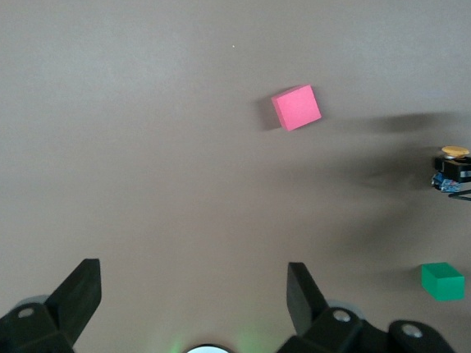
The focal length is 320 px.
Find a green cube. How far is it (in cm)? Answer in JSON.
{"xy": [442, 281], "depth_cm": 59.6}
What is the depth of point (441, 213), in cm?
61.8
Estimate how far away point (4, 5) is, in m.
0.566
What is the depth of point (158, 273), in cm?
67.2
